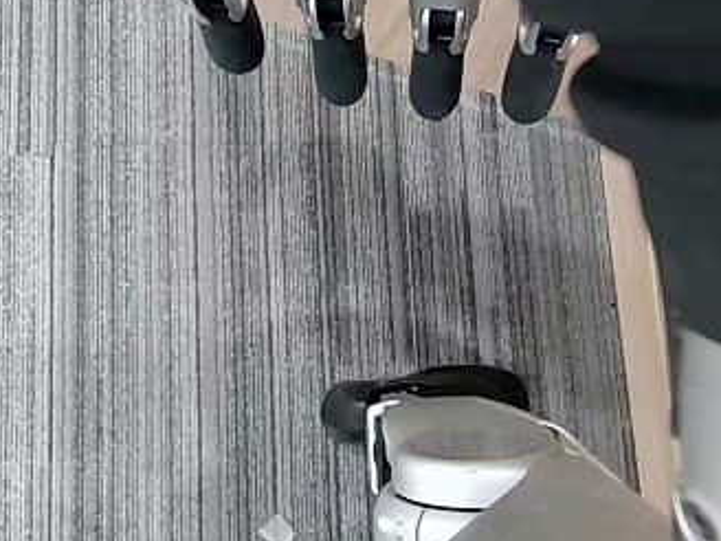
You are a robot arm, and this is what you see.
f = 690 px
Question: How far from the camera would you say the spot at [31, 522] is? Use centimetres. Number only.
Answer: 56.7

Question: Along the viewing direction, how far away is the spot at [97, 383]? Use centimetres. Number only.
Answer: 58.9

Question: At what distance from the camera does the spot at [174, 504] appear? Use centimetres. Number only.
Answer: 58.4

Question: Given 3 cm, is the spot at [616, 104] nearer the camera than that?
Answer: No

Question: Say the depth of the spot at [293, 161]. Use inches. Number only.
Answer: 25.3

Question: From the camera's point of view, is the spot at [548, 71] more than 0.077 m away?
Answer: Yes

